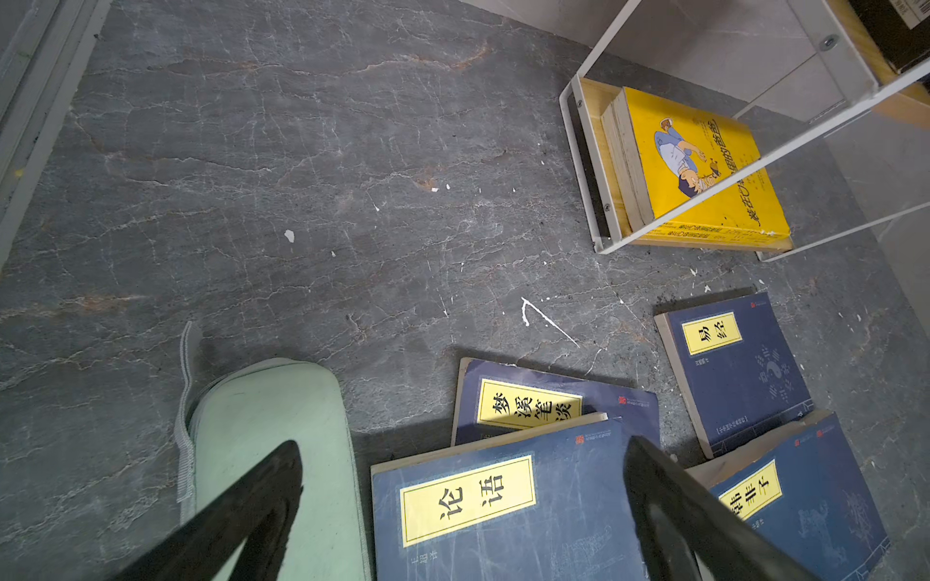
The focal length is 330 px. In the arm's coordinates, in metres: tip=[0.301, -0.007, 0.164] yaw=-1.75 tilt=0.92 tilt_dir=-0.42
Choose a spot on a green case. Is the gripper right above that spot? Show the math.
Green case: pixel (272, 428)
Spot straight below the gripper: (397, 444)
Error right in the image ≈ -0.073 m
Error up in the image ≈ 0.010 m
Image right, in the arm's axes = (cos(yaw), sin(yaw)) = (cos(-1.75), sin(-1.75)) = (-0.178, -0.984)
Image up, in the arm's axes = (-sin(yaw), cos(yaw)) = (0.984, -0.178)
Move = error right * image right + error up * image up = -0.073 * (-0.178, -0.984) + 0.010 * (0.984, -0.178) = (0.023, 0.070) m
New position = tip + move = (0.301, -0.007) + (0.023, 0.070) = (0.324, 0.063) m
Distance to move = sqrt(0.023^2 + 0.070^2) = 0.074 m
Lined up (within 0.02 m)? 0.074 >= 0.02, so no
